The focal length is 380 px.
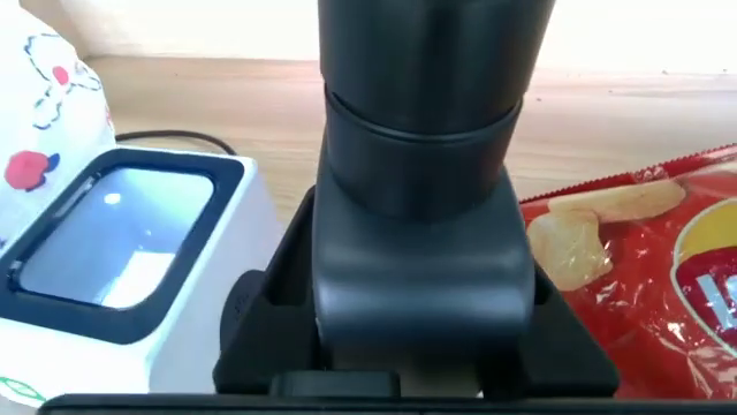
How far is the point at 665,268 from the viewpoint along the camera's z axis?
0.443ft

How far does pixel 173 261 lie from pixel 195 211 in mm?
26

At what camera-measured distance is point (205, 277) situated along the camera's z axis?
0.146 m

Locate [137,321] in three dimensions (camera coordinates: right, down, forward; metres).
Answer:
(-0.077, 0.039, 0.128)

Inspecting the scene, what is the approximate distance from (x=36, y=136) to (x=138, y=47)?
0.957 ft

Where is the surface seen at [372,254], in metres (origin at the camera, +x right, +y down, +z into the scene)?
(0.002, 0.008, 0.066)

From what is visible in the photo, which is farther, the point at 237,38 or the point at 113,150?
the point at 237,38

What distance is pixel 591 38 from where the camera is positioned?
1.136 feet

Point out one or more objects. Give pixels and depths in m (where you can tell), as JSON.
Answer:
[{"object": "scanner", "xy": [115, 265]}, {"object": "bottle", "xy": [426, 150]}, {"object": "chips", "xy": [645, 265], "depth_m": 0.139}]

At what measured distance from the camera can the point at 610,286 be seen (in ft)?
0.468

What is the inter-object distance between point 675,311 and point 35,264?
0.238 meters

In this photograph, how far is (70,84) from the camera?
0.227m

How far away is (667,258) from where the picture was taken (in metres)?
0.137

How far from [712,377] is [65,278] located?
8.90 inches

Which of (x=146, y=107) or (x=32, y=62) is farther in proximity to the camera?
(x=146, y=107)

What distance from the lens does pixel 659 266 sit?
5.36 inches

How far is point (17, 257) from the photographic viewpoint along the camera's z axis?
15.1 cm

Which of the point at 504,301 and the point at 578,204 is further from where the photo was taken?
the point at 578,204
